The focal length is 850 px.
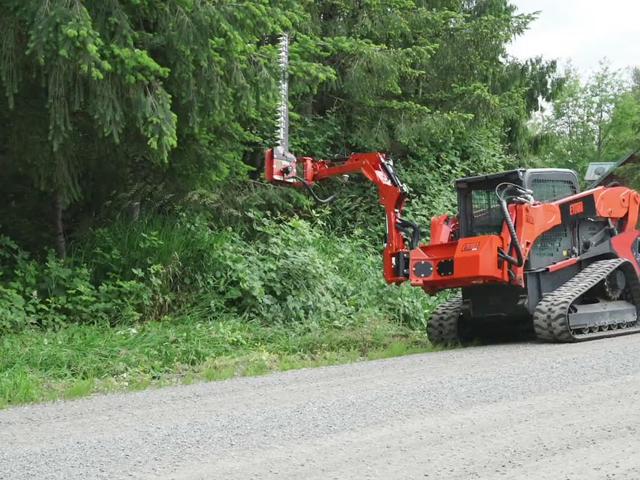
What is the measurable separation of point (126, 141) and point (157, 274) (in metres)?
1.88

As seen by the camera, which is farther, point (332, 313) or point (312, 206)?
point (312, 206)

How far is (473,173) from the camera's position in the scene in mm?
18779

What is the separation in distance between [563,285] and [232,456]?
6.44m

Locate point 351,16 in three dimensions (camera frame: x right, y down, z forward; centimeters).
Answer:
(61, -430, 1627)

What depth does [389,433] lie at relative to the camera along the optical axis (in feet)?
17.7

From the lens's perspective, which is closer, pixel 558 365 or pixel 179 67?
pixel 558 365

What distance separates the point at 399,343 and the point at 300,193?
4.76 metres

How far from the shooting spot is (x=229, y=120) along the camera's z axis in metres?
10.6

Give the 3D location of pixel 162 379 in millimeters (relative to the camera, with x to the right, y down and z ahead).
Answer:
(-1556, 1376, 8398)

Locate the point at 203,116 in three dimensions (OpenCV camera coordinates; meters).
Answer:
(-1.33, -1.41, 9.72)

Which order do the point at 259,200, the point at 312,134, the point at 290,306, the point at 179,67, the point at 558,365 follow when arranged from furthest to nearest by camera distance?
the point at 312,134 > the point at 259,200 > the point at 290,306 > the point at 179,67 > the point at 558,365

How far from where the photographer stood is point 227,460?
15.9ft

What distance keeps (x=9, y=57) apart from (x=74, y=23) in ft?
4.55

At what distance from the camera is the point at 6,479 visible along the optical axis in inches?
181

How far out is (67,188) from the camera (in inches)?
420

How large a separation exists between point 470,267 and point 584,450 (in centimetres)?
480

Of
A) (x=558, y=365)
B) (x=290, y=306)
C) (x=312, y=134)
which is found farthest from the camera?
(x=312, y=134)

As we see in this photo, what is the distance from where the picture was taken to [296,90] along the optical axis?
1105cm

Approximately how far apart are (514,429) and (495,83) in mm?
16097

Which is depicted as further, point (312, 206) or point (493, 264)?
point (312, 206)

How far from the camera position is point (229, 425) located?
5.75 metres

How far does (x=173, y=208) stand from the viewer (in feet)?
41.9
